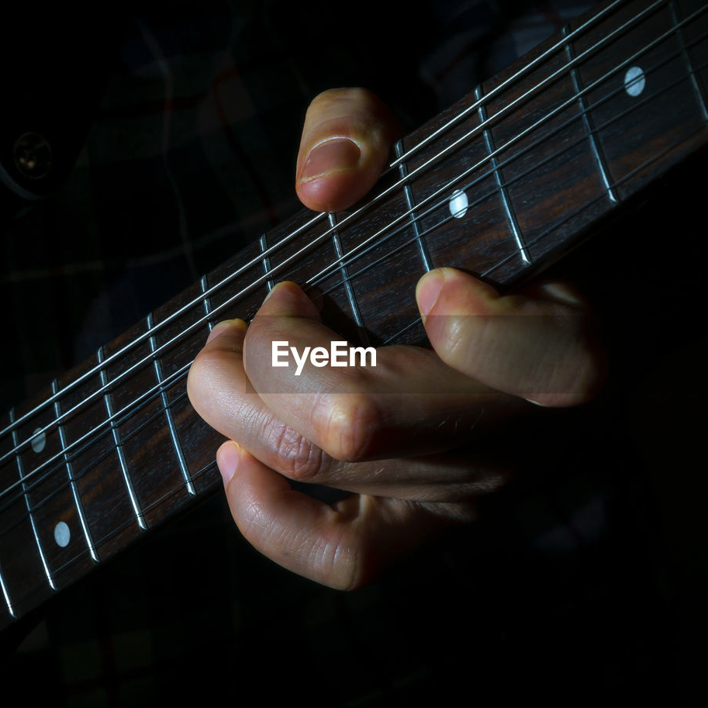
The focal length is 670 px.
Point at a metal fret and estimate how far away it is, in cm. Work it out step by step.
Position in the image: (118, 443)
Opposite edges: (102, 347), (142, 528)
Size in the image = √((142 - 102)² + (528 - 347)²) = 185 px
Actual size ≈ 4.9 cm
Depth = focal length × actual size / size in the image = 670 × 4.9 / 185 = 17.7 cm
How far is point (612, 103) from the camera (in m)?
0.129
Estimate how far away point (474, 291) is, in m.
0.140
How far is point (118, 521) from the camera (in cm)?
18.3
